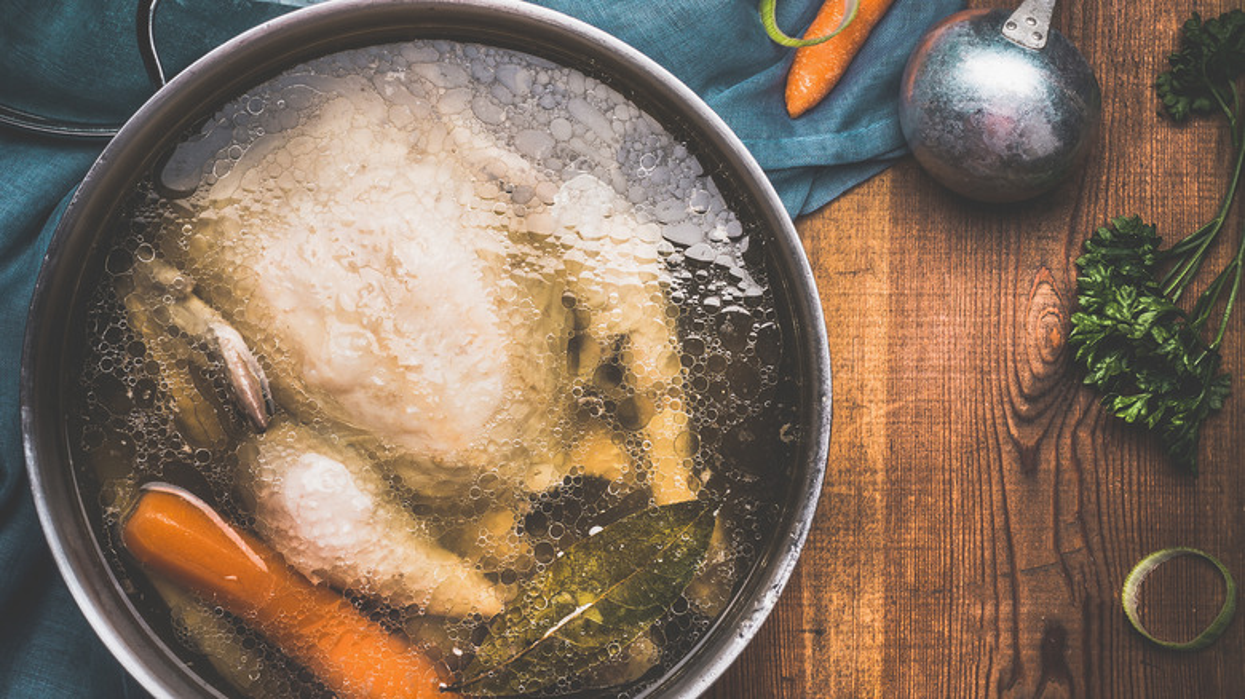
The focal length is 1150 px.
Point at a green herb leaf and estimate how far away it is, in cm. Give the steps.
Pixel: (1142, 342)
Opposite edges: (1097, 230), (1196, 469)
Size in pixels = sqrt((1196 - 1097)^2 + (469 - 230)^2) = 259 px
True size ≈ 9.0 cm
Depth = focal length * true size / size in pixels = 1150 * 9.0 / 259 = 40.0 cm
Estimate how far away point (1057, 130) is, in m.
0.380
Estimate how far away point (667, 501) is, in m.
0.361
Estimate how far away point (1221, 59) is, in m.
0.400
